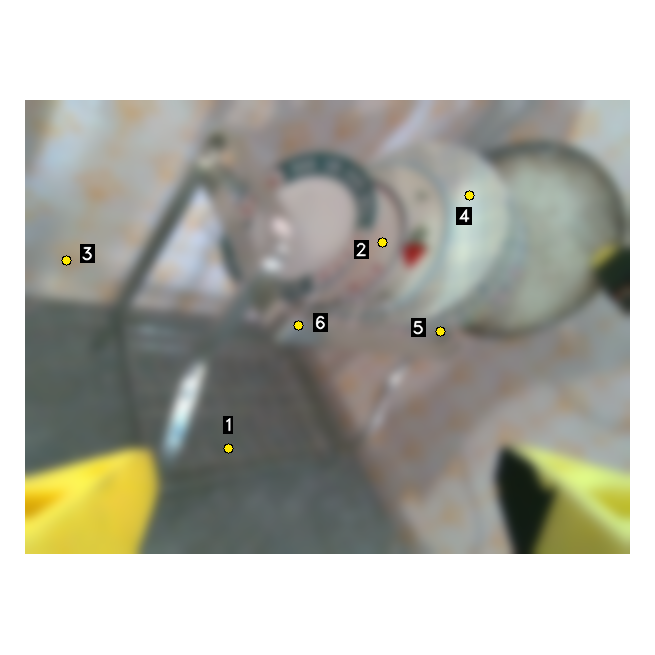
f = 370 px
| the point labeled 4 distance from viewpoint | 17.4 inches |
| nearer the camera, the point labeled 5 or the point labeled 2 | The point labeled 2 |
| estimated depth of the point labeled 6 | 12.5 inches |
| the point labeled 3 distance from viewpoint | 21.8 inches |
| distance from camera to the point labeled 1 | 22.9 inches |
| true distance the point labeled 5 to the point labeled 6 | 10.8 inches |
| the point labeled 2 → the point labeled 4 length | 5.2 inches |
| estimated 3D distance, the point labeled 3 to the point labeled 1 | 14.8 inches |
